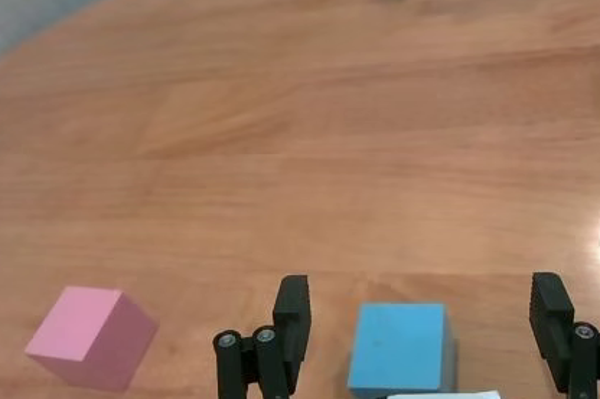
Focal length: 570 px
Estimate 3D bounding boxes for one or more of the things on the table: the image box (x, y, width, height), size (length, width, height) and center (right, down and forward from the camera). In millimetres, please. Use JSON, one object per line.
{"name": "pink cube", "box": [25, 287, 132, 103], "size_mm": [32, 31, 31], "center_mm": [-82, 59, 256]}

